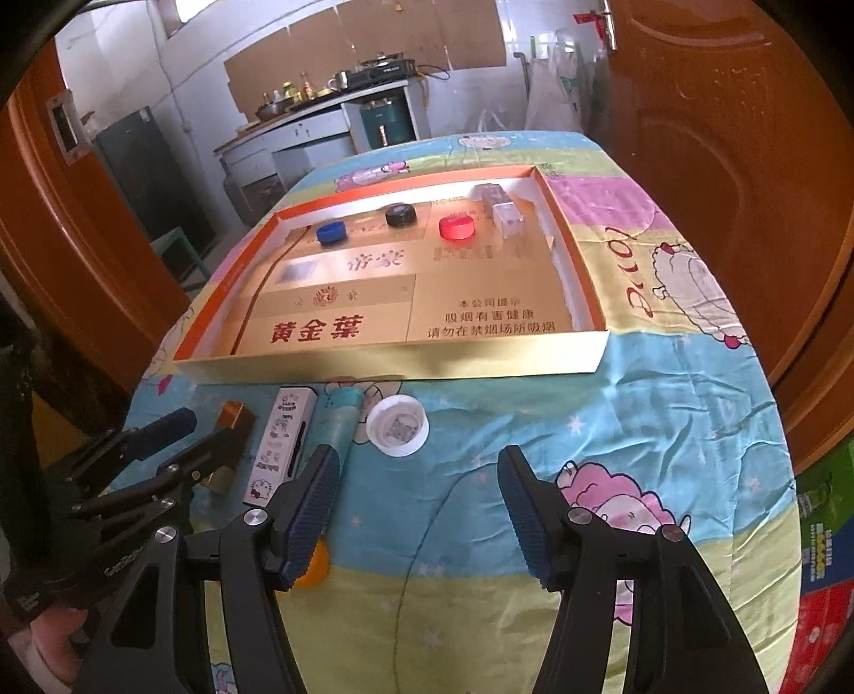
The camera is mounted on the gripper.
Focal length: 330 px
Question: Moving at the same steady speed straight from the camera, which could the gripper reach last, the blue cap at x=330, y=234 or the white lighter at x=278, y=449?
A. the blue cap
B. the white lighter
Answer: A

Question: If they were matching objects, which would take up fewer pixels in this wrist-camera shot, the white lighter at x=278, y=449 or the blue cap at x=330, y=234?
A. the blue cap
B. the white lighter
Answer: A

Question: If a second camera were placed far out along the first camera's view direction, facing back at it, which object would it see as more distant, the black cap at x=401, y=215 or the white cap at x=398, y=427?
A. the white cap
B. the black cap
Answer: A

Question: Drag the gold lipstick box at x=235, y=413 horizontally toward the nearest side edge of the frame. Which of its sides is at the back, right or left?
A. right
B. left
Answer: A

